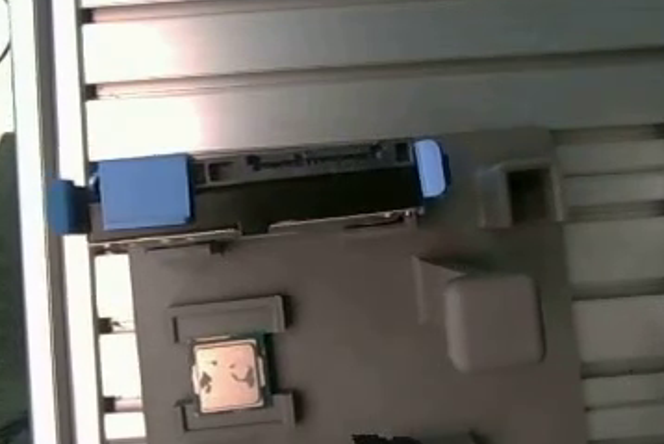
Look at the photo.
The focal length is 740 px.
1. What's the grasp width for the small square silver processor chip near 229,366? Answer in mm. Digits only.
34
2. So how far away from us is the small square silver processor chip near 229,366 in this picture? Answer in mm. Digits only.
352
